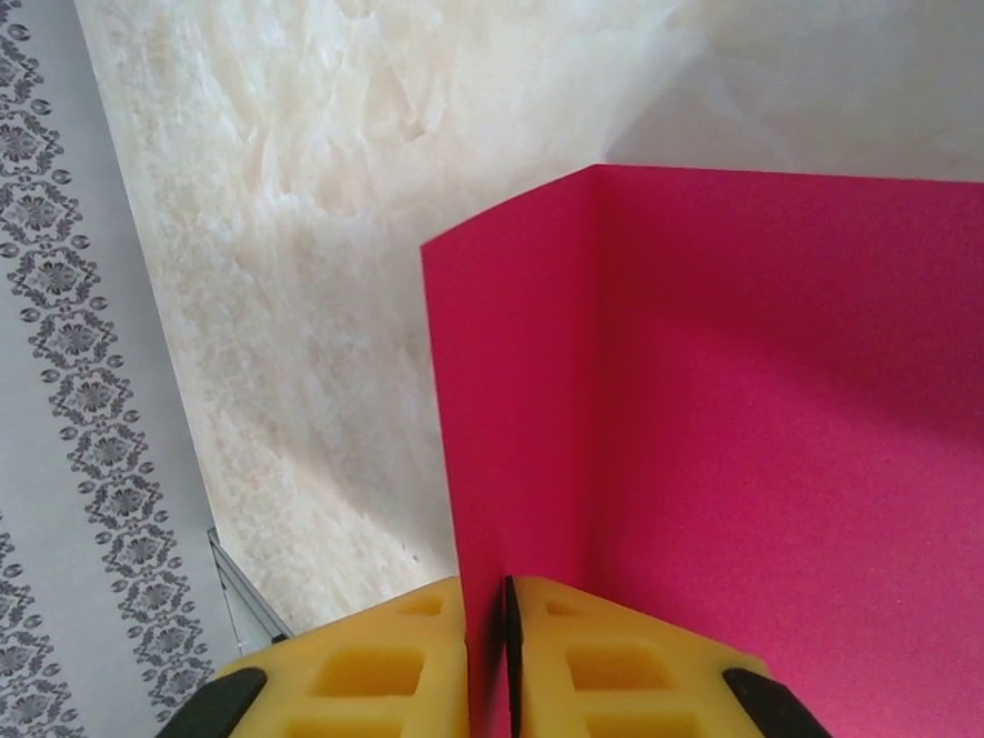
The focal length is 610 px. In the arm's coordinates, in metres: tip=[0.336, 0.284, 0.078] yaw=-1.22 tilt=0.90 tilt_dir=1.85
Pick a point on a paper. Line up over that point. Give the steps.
Paper: at (692, 463)
Where the gripper would land: (716, 473)
Offset right in the picture ≈ -0.005 m
Offset up in the picture ≈ 0.000 m
Picture right, in the arm's axes = (cos(yaw), sin(yaw)) = (cos(-1.22), sin(-1.22)) = (0.344, -0.939)
Picture up, in the arm's axes = (-sin(yaw), cos(yaw)) = (0.939, 0.344)
Move = offset right × picture right + offset up × picture up = -0.005 × (0.344, -0.939) + 0.000 × (0.939, 0.344) = (-0.002, 0.005) m
Target = tip + move = (0.336, 0.284) + (-0.002, 0.005) = (0.334, 0.289) m
Length of the move = √((-0.002)² + 0.005²) = 0.005 m
Lined up before moving (within 0.02 m)? 0.005 < 0.02, so yes
